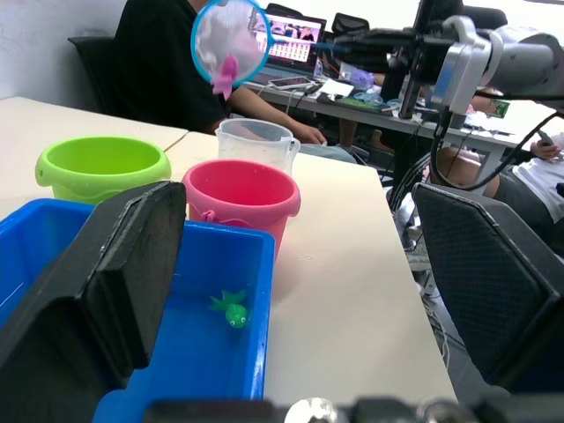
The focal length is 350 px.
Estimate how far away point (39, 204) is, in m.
0.276
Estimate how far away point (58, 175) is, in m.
0.314
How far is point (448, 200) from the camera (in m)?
0.082
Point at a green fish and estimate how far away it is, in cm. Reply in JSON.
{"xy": [235, 313], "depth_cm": 28.5}
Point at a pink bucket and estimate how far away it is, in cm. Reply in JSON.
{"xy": [233, 193], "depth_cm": 41.4}
